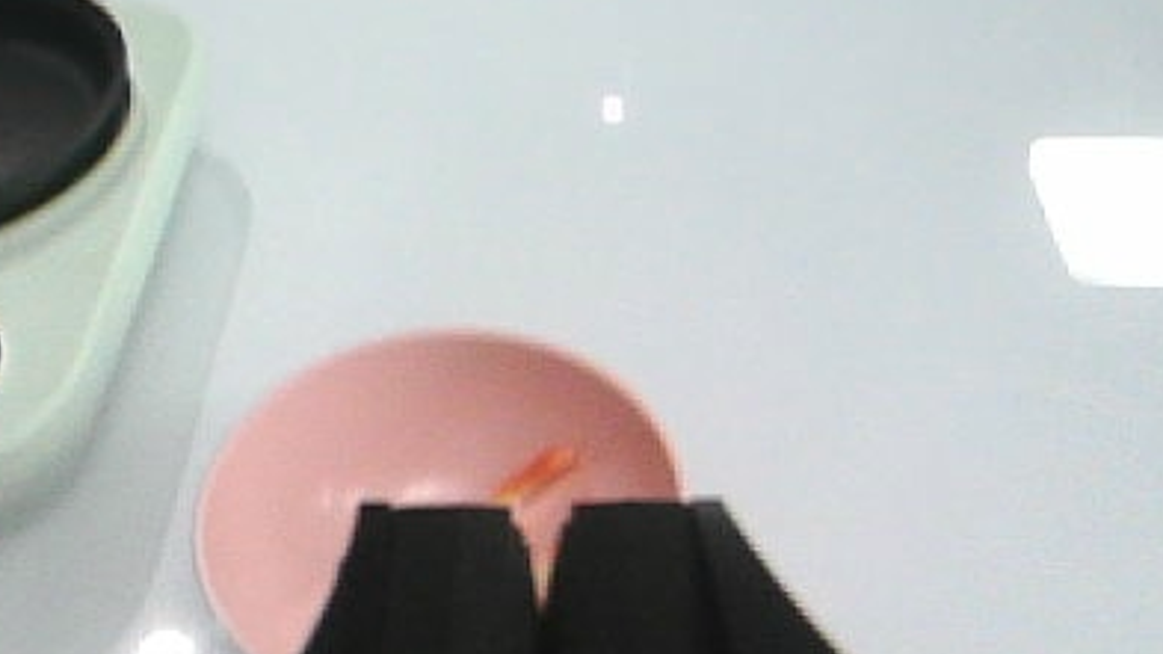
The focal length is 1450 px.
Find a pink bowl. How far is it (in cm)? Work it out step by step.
Pixel: (442, 415)
Edges: (197, 554), (636, 402)
Size in pixels = √((636 - 197)² + (554 - 402)²) = 465 px
True size ≈ 13.3 cm
Distance from the camera = focal length × true size / size in pixels = 1450 × 13.3 / 465 = 41.5 cm
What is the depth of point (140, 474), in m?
0.483
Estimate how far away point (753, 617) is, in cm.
9.4
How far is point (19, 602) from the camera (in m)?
0.448
